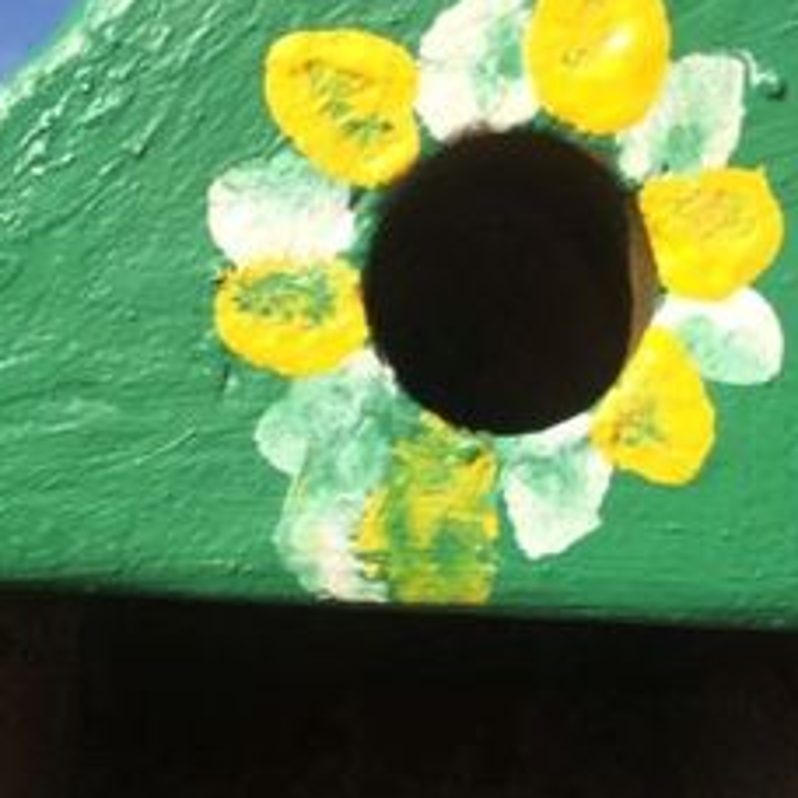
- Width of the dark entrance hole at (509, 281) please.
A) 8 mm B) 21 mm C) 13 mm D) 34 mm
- D
